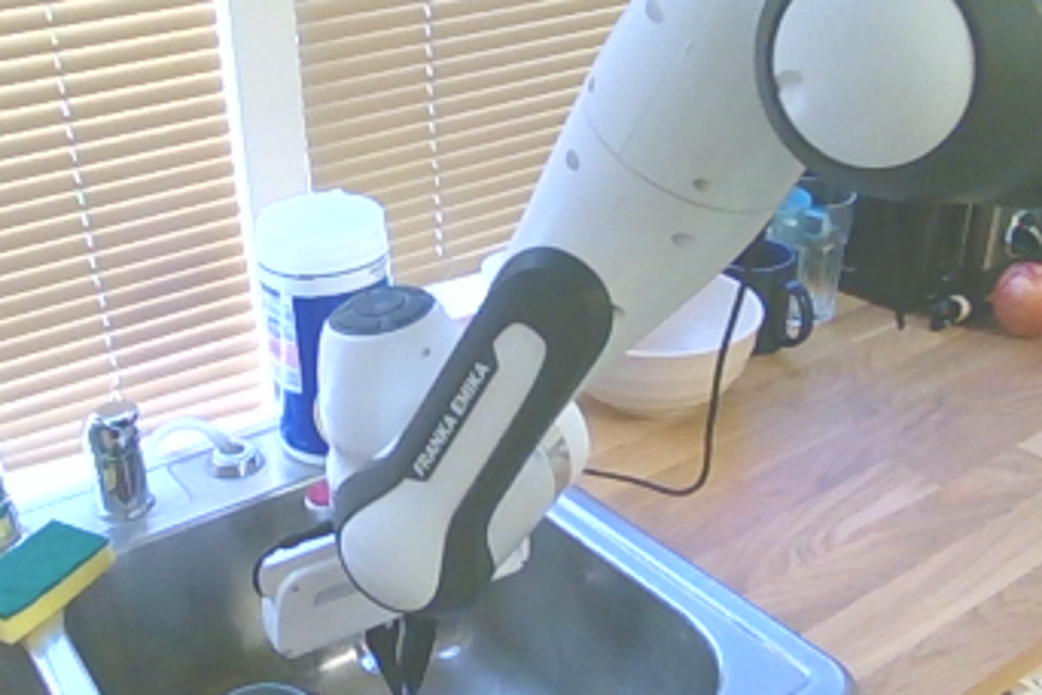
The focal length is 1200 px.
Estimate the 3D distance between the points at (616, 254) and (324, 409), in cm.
27.4
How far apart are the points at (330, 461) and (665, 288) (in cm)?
31.1
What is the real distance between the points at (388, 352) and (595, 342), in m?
0.19
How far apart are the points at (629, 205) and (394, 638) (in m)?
0.46
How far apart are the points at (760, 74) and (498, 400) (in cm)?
19.8
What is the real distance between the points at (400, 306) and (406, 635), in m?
0.28
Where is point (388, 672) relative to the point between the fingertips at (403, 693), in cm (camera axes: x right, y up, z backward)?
-1.2, 2.7, 3.4
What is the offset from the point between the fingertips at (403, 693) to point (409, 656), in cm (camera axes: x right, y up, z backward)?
0.4, 3.8, 3.1
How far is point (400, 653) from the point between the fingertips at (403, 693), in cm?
5.6
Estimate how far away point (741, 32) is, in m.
0.49
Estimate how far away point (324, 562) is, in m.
0.81
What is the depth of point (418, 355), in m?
0.73
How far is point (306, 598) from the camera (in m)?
0.82
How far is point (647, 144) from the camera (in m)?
0.53
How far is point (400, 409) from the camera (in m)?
0.74
